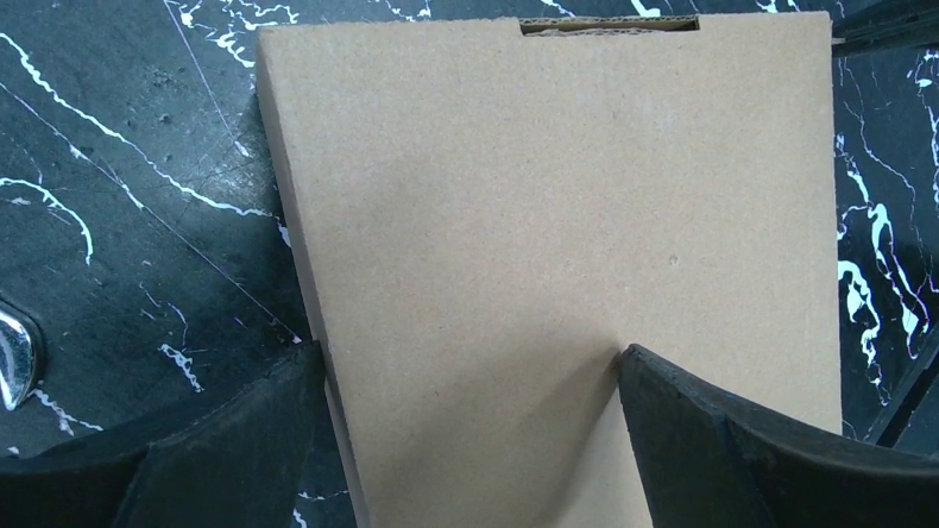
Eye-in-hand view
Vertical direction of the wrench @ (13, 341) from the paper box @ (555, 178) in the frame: down
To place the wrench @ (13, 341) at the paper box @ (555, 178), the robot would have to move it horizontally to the right in the image.
